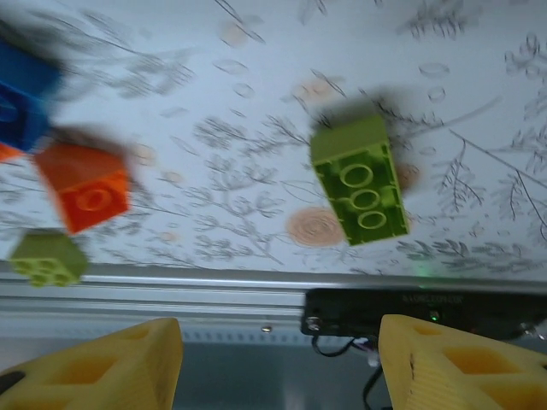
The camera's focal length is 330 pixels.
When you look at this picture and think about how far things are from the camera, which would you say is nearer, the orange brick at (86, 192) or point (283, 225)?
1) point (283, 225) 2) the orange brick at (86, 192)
2)
